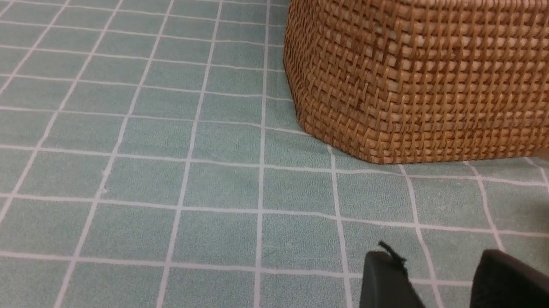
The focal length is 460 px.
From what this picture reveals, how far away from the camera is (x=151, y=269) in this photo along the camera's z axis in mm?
236

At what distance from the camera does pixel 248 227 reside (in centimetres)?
26.3

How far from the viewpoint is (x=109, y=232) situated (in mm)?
252

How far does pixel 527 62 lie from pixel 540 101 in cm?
3.4

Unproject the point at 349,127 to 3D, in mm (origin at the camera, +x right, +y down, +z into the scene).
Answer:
(50, -18, 307)

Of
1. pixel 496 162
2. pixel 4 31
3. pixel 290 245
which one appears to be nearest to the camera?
pixel 290 245

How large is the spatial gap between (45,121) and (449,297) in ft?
0.920

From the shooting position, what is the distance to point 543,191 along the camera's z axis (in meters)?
0.310

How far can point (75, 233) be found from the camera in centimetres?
24.8

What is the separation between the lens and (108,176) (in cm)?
28.5

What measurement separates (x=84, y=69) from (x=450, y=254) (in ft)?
1.007

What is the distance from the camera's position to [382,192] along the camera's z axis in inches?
11.63

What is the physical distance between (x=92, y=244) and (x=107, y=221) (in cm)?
1.7

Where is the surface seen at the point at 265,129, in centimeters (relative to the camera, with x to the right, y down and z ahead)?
(-0.7, -1.8, 33.6)

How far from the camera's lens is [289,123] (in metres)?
0.344

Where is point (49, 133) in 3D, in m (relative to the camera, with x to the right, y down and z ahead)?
(-0.154, -0.014, 0.311)

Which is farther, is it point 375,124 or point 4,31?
point 4,31

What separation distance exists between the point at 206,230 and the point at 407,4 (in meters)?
0.164

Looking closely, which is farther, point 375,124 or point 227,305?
point 375,124

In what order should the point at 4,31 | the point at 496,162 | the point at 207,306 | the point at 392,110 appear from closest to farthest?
1. the point at 207,306
2. the point at 392,110
3. the point at 496,162
4. the point at 4,31

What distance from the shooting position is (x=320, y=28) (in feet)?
0.971

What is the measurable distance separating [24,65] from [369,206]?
0.972ft

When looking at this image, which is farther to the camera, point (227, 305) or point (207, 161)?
point (207, 161)
